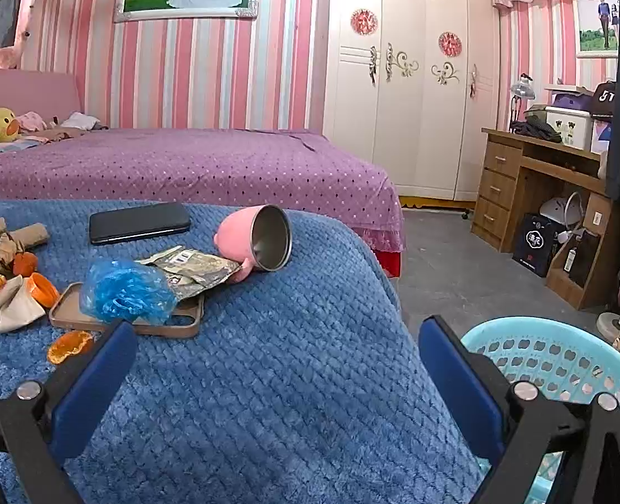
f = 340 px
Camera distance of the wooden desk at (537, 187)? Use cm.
Approximately 177.1 cm.
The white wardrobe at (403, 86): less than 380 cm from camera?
Yes.
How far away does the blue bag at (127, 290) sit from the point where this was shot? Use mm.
Approximately 236 mm.
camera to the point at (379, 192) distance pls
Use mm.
Approximately 1131 mm.
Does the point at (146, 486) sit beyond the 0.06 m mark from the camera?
Yes.
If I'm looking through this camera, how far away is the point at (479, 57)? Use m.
Approximately 2.294 m.
